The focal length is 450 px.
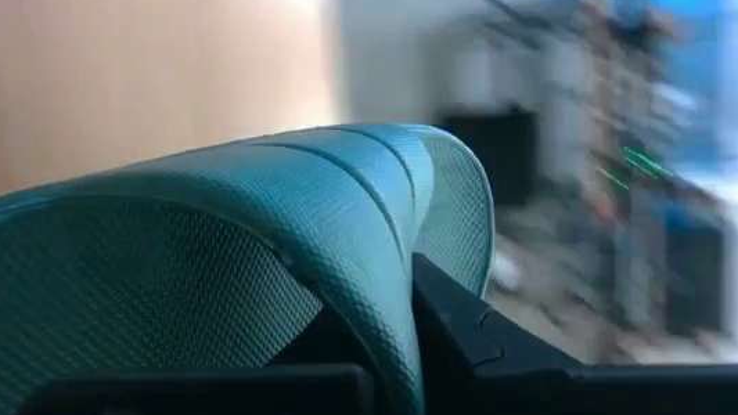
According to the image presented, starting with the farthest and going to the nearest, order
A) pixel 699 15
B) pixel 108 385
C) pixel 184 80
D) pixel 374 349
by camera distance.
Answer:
pixel 699 15
pixel 184 80
pixel 374 349
pixel 108 385

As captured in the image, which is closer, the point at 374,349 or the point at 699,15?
the point at 374,349

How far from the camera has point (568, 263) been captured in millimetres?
3041

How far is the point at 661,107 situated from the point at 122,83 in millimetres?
3134

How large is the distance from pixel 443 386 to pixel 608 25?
3296mm

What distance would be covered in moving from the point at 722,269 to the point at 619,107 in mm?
1124

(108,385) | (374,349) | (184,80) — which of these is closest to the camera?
(108,385)

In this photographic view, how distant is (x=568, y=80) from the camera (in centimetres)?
289.5

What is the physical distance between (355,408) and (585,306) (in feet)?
11.025

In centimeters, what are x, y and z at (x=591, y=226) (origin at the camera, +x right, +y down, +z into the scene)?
(144.6, 12.1, 294.6)

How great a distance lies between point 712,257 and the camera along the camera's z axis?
2684 mm

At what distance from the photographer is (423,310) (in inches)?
3.20

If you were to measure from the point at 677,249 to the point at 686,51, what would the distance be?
118.2 cm

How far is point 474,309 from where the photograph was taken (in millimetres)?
77

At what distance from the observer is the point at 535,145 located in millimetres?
2467

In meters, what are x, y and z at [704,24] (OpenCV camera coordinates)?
(1.946, -1.066, 2.603)

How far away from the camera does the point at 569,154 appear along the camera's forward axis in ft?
9.911

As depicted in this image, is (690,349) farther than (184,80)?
Yes

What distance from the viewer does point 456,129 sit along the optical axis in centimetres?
266.5

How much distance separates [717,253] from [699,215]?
24.5 cm

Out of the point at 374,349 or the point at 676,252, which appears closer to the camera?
the point at 374,349

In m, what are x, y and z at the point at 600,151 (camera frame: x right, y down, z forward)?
(1.461, -0.355, 2.857)

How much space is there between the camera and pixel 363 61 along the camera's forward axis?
2.032 metres
